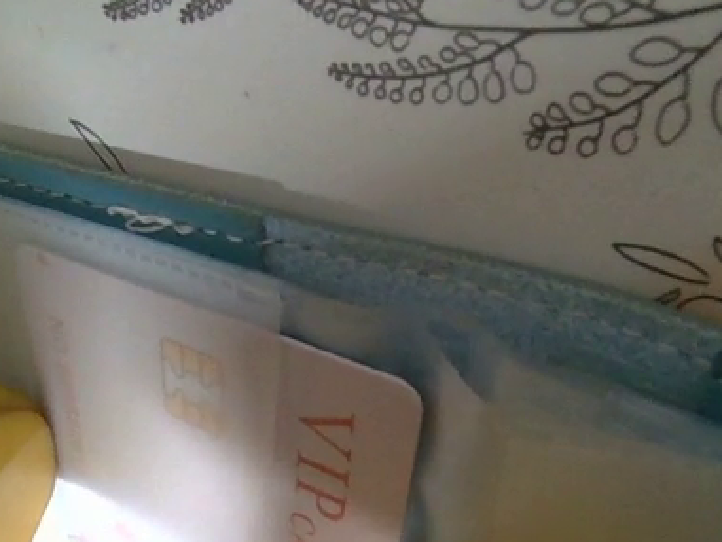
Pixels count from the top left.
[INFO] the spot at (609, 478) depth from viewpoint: 6.8cm.
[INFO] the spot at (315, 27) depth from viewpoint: 6.8cm.
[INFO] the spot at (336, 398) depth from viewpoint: 7.7cm.
